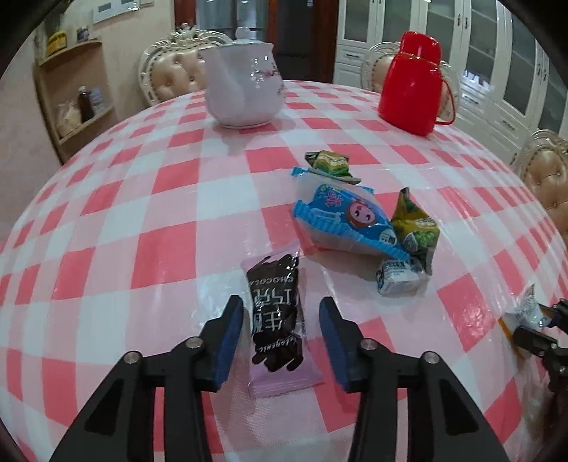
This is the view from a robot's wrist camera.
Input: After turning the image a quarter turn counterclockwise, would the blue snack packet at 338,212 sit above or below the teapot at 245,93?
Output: above
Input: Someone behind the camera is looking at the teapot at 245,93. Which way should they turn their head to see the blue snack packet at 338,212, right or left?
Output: right
